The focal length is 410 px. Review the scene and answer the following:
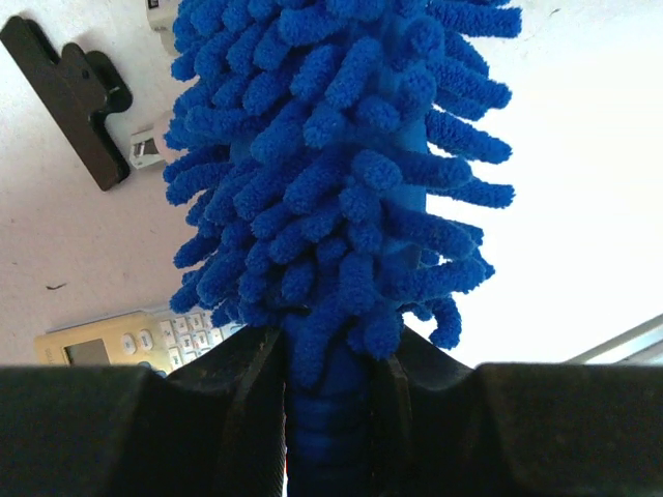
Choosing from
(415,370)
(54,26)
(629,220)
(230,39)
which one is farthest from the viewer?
(629,220)

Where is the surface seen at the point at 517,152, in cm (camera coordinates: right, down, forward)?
(11.1, -5.7, 24.1)

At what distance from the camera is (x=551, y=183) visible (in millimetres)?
244

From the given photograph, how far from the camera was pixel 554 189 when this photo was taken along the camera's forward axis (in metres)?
0.244

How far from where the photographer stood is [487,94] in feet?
0.322

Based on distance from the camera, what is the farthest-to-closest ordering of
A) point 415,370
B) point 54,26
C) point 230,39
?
1. point 54,26
2. point 230,39
3. point 415,370

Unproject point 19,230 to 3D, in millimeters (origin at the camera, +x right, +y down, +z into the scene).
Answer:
(-184, -10, 236)

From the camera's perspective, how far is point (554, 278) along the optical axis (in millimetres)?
250

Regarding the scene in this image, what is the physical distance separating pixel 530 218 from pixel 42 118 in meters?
0.292

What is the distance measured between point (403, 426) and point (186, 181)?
8.2 centimetres

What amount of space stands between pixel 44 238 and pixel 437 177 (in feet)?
0.799

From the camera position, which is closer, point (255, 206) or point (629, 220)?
point (255, 206)

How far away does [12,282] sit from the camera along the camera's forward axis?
9.43 inches

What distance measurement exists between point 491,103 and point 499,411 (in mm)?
87

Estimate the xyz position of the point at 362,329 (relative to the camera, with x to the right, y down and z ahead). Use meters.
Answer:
(0.007, 0.018, 0.092)

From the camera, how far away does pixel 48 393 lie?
0.109 feet

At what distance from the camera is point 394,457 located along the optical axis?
0.068 meters

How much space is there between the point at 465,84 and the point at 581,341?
8.87 inches

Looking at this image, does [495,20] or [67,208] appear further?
[67,208]

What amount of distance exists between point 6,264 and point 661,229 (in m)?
0.397

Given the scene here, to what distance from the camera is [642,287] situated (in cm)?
25.2

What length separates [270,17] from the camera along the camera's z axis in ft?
0.312

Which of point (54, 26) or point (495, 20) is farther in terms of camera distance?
point (54, 26)
